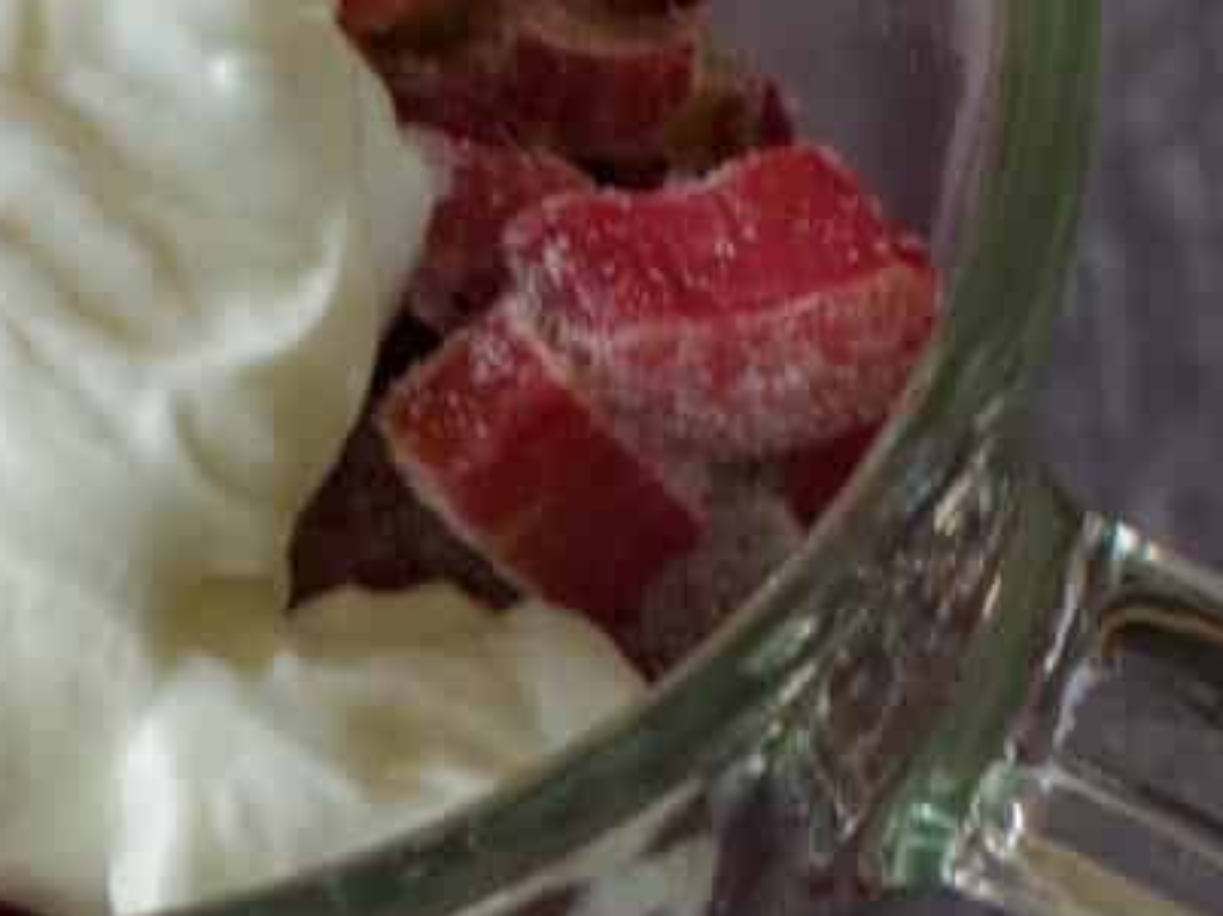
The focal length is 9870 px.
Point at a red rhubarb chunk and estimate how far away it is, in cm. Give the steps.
Position in the image: (731, 305)
Opposite edges: (512, 299), (938, 305)
Size in pixels = √((938 − 512)² + (305 − 299)²) = 426 px
Physical size ≈ 2.5 cm
Depth = focal length × physical size / size in pixels = 9870 × 2.5 / 426 = 57.9 cm
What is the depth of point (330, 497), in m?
0.593
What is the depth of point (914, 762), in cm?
60.1
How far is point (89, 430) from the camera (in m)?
0.568
